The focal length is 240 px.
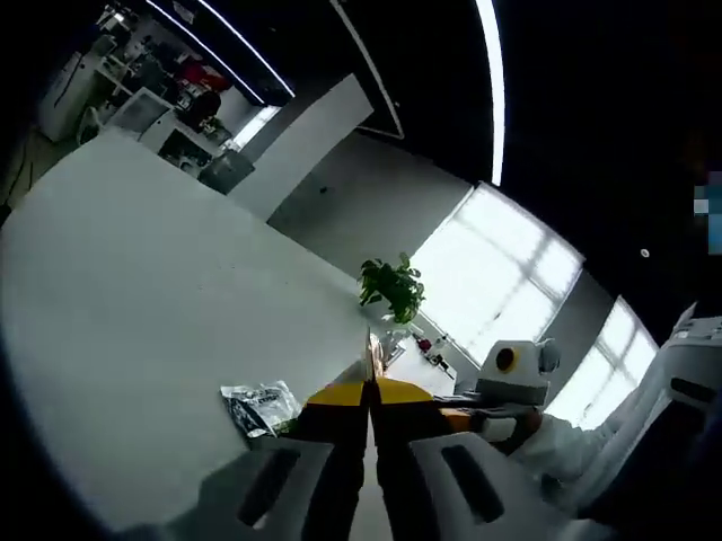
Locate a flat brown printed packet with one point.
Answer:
(369,352)

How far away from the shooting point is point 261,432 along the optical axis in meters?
0.20

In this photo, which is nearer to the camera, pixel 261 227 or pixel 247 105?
pixel 261 227

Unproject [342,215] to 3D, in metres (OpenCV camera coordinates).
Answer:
(-0.327, -0.756, 3.205)

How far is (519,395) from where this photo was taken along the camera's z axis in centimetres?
16.8

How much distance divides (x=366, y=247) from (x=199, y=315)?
8.908ft

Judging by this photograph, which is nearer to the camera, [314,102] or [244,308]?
[244,308]

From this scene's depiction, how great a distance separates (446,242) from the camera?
8.774 ft

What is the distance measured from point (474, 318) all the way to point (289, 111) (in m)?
3.33

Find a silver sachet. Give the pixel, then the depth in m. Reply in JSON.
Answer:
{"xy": [260, 404], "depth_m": 0.240}

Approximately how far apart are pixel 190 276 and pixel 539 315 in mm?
2829

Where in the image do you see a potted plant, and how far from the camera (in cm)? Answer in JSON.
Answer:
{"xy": [393, 289], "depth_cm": 112.9}

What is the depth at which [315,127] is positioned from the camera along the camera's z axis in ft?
8.24

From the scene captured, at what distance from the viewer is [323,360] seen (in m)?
0.47

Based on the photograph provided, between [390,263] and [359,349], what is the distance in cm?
216.8

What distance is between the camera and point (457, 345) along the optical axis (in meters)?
2.31

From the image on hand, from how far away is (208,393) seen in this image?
0.630ft

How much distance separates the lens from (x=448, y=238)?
268.2 cm

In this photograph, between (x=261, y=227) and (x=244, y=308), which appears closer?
(x=244, y=308)

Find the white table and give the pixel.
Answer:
(147, 293)

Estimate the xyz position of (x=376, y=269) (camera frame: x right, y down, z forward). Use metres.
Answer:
(0.050, -0.005, 1.191)
